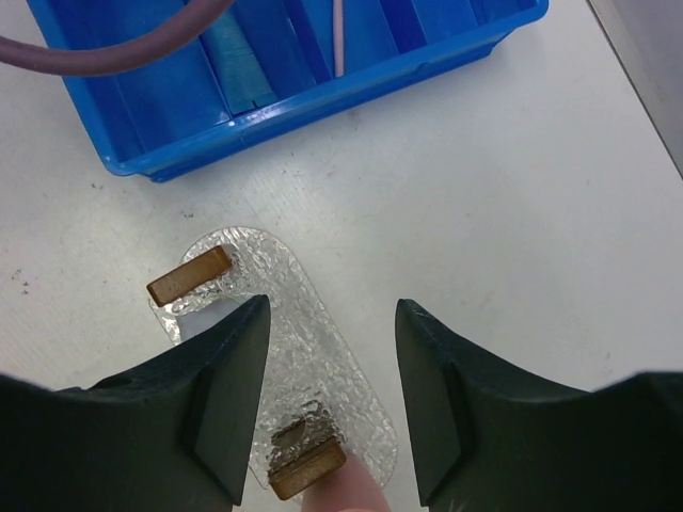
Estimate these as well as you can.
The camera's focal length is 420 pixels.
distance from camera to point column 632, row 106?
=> 42.1cm
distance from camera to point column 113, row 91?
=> 34.2cm
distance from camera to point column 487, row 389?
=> 6.8cm
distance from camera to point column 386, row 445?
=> 40.4cm
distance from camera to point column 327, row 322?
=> 39.2cm
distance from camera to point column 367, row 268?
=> 39.5cm
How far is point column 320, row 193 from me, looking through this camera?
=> 38.6cm
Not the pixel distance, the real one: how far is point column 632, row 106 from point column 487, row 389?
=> 47.9cm
